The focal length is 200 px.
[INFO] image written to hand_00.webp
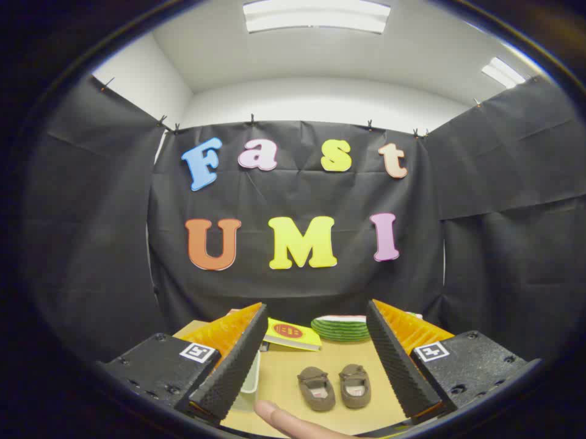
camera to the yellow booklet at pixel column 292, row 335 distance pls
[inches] around 27.3 inches
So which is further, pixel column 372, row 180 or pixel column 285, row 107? pixel column 285, row 107
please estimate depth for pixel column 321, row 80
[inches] around 63.0 inches
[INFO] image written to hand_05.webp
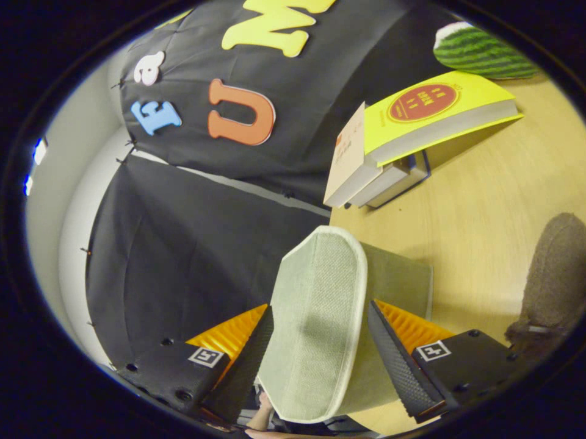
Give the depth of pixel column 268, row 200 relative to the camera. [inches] around 40.4 inches
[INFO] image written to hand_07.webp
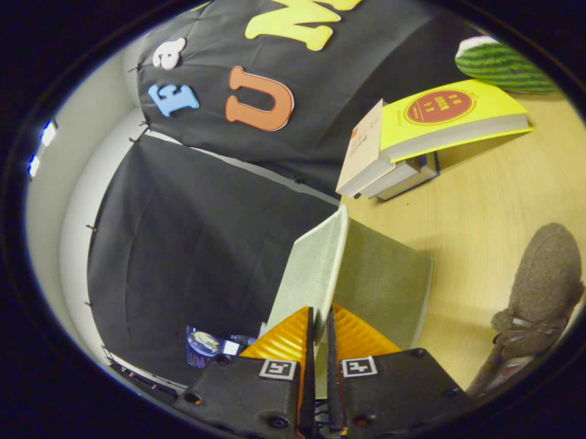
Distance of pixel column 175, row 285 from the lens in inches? around 38.9 inches
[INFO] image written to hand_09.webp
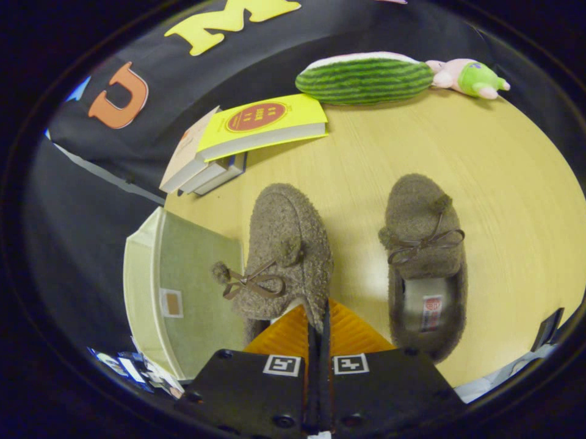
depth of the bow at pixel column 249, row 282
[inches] around 5.6 inches
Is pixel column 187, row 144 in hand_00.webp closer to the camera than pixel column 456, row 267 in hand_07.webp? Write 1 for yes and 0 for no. 0
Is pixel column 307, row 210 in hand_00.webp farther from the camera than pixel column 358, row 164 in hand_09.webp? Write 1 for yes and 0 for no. 1
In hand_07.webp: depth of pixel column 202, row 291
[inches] around 39.7 inches
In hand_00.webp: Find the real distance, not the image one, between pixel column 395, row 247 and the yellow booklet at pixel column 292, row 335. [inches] around 31.7 inches
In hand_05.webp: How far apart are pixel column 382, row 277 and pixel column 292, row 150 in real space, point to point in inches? around 27.7 inches
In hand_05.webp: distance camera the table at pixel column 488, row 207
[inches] around 6.1 inches
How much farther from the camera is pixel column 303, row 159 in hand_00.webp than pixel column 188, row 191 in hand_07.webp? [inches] 6.3 inches
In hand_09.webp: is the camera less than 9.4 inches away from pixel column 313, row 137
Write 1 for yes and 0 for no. 0
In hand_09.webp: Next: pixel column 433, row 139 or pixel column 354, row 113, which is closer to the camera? pixel column 433, row 139
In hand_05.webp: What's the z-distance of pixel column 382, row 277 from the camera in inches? around 6.8 inches
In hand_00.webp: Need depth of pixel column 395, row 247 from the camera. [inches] around 42.0 inches
